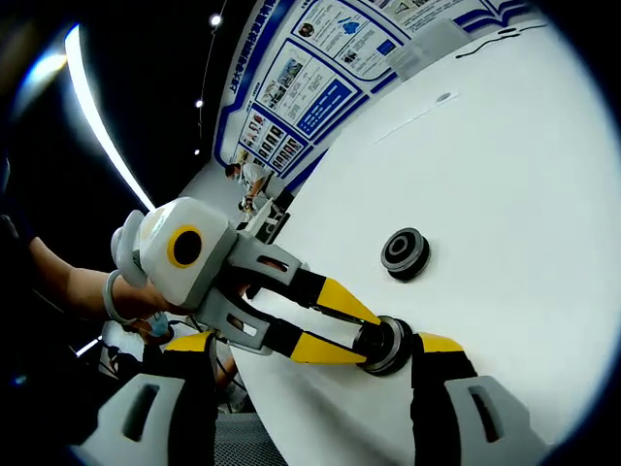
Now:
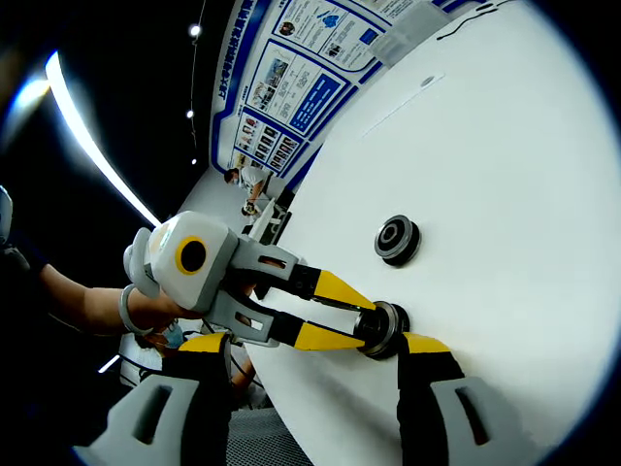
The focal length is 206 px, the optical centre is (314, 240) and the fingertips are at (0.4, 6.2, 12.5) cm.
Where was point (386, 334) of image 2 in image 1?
[390, 351]
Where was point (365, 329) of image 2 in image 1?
[367, 344]
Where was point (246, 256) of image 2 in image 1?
[245, 254]
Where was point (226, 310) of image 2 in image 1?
[217, 310]
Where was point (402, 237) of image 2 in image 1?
[412, 251]
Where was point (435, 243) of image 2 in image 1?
[444, 259]
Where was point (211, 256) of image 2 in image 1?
[206, 250]
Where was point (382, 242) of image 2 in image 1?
[390, 254]
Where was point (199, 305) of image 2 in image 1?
[188, 301]
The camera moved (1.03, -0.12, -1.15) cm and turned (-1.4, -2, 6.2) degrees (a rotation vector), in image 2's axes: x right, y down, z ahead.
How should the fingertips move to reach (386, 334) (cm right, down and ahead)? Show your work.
In image 1: (390, 351)
Lens distortion: too large to triangulate
Depth by eye: about 12.0 cm
Right of the camera: about 4.7 cm
Down from the camera: about 6.2 cm
Offset = (right, down, depth) - fingertips = (4.7, 6.2, 12.0) - (0.4, 6.2, 12.5) = (4.3, 0.0, -0.5) cm
If I closed now, would that point be between the fingertips? maybe
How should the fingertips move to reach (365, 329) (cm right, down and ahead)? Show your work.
In image 1: (367, 344)
Lens distortion: too large to triangulate
Depth by eye: about 13.7 cm
Right of the camera: about 3.7 cm
Down from the camera: about 6.5 cm
Offset = (right, down, depth) - fingertips = (3.7, 6.5, 13.7) - (0.4, 6.2, 12.5) = (3.3, 0.3, 1.2) cm
If I closed now, would that point be between the fingertips? maybe
